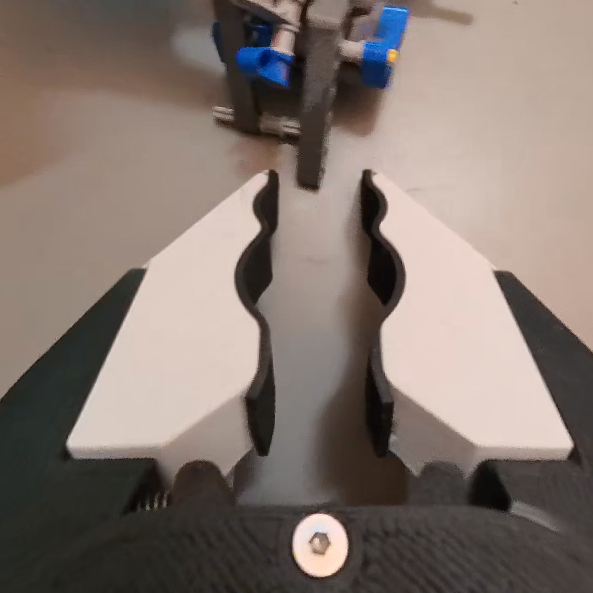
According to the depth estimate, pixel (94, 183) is 6 inches from the camera.
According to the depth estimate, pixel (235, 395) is 3 inches from the camera.
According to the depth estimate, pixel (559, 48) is 6 inches from the camera.
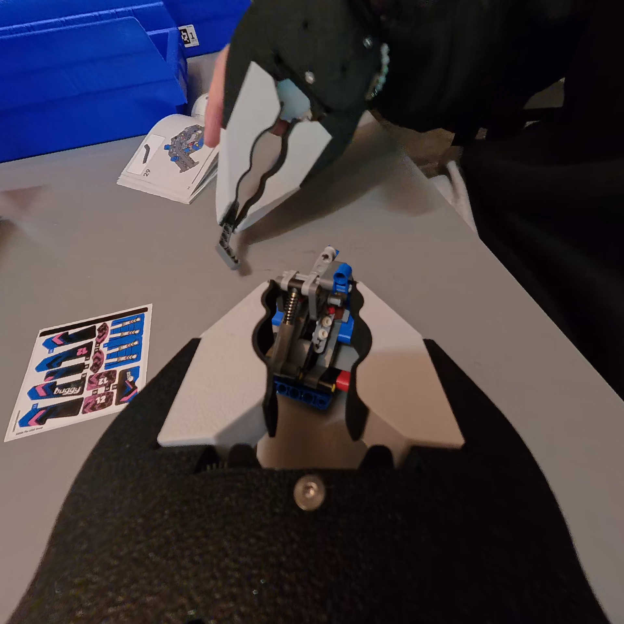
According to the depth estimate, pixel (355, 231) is 9 inches from the camera.
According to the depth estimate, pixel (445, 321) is 7 inches from the camera.
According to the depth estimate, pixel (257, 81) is 6 inches from the camera.
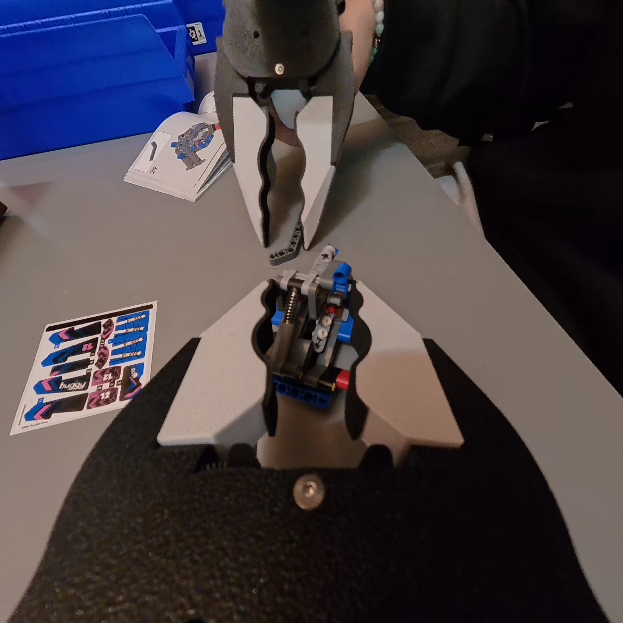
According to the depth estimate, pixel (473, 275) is 8 inches from the camera.
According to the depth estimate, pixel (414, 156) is 11 inches from the camera.
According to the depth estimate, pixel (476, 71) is 9 inches from the camera.
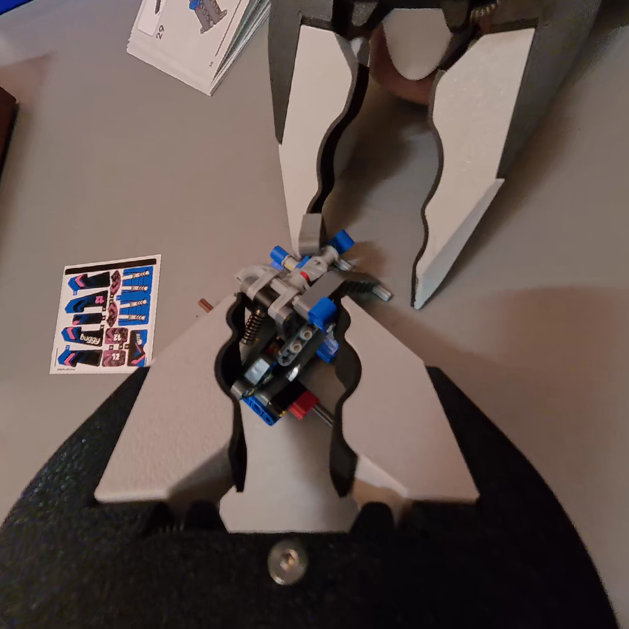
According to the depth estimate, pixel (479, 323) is 7 inches from the camera.
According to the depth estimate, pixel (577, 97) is 7 inches from the camera.
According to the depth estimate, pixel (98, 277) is 9 inches from the camera.
